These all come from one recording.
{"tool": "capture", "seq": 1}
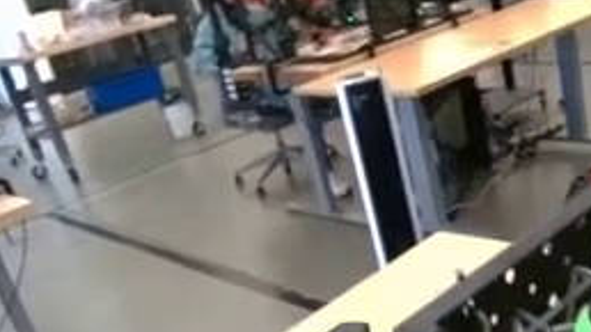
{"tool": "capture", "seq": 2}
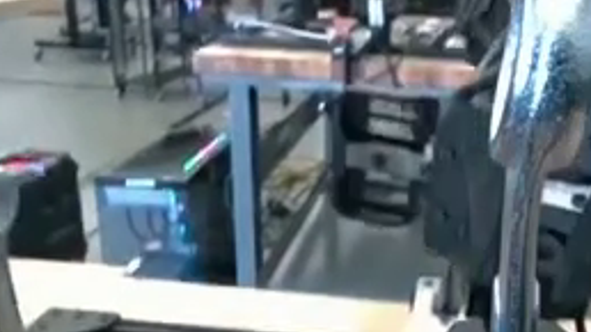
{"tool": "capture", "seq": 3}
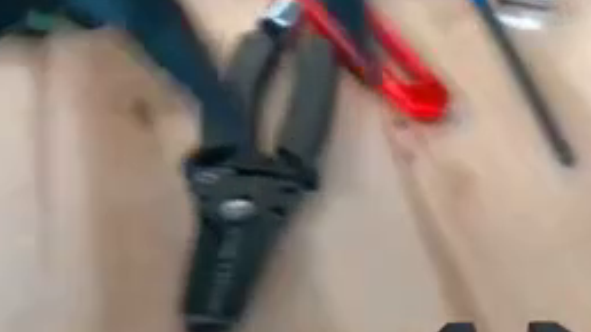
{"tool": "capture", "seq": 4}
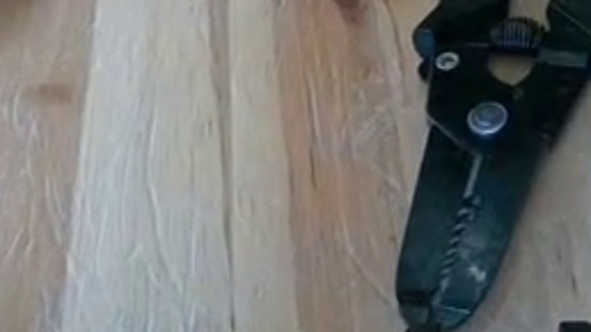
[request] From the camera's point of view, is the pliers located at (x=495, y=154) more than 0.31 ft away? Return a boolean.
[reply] true
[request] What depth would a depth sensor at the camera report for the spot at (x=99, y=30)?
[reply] approximately 0.8 ft
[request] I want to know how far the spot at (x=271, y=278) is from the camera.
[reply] approximately 0.6 ft
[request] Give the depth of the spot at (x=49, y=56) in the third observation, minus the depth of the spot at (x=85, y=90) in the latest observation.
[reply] 0.4 ft
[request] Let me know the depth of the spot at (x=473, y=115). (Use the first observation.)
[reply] approximately 13.2 ft
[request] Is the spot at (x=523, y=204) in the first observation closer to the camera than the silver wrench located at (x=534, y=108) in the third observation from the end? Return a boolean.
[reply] false
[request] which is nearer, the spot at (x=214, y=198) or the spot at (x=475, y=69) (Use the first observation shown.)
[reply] the spot at (x=475, y=69)
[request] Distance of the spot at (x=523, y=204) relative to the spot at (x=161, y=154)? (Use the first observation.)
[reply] approximately 11.8 ft
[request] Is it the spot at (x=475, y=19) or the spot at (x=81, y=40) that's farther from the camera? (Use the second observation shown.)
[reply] the spot at (x=81, y=40)
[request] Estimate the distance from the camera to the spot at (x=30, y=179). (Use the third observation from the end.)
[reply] approximately 8.0 ft
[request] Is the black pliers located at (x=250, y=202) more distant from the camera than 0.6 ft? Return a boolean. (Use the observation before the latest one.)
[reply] true
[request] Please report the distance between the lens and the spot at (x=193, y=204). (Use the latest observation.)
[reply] approximately 0.6 ft
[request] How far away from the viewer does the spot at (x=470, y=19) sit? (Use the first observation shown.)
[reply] approximately 13.0 ft
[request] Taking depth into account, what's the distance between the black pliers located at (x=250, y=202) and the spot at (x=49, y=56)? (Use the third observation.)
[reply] approximately 0.5 ft
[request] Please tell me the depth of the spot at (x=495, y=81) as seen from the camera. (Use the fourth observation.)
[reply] approximately 0.6 ft
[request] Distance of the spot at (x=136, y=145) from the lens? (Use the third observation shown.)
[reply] approximately 1.0 ft
